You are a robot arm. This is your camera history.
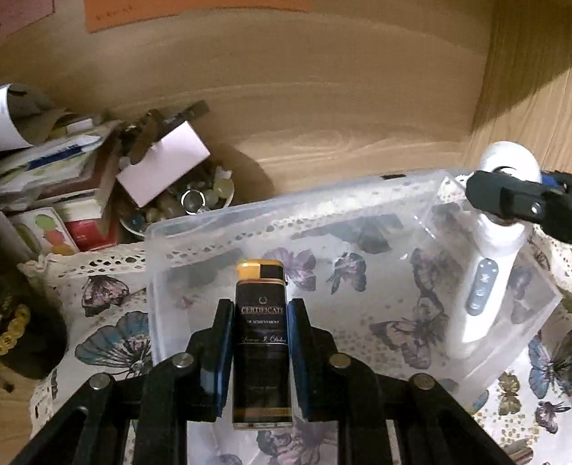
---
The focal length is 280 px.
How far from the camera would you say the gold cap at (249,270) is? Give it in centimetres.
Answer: roughly 12.7 cm
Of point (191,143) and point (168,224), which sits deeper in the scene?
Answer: point (191,143)
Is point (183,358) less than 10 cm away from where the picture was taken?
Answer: yes
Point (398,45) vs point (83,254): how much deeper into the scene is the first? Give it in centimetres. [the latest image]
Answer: roughly 8.7 cm
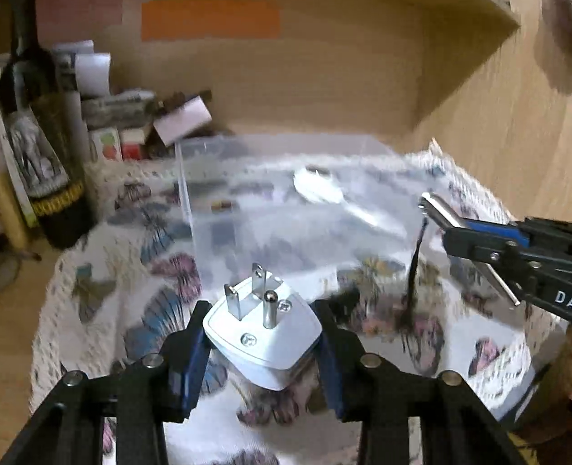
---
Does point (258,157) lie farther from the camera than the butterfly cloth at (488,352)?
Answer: yes
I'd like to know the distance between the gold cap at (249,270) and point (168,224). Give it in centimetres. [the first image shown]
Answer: roughly 6.6 cm
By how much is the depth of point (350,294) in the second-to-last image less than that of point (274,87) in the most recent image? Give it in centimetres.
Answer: 18.4 cm
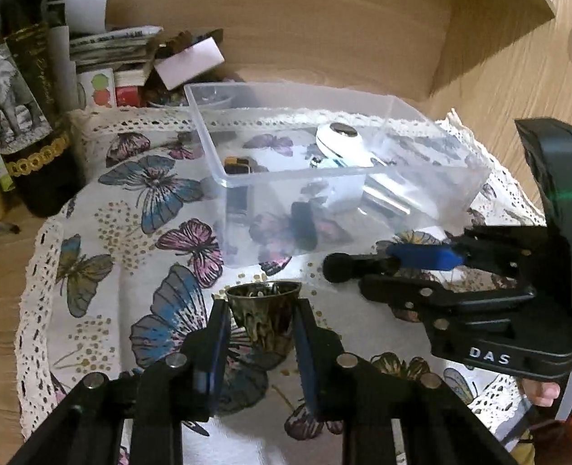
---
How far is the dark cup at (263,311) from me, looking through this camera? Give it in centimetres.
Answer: roughly 11.1 cm
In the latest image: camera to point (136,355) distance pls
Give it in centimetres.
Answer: roughly 12.0 cm
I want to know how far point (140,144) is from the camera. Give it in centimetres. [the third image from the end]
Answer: roughly 16.9 cm
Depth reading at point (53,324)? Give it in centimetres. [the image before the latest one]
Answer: roughly 15.4 cm
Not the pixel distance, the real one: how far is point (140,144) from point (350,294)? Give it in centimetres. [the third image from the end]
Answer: roughly 19.4 cm
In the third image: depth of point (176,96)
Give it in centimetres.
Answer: roughly 25.8 cm
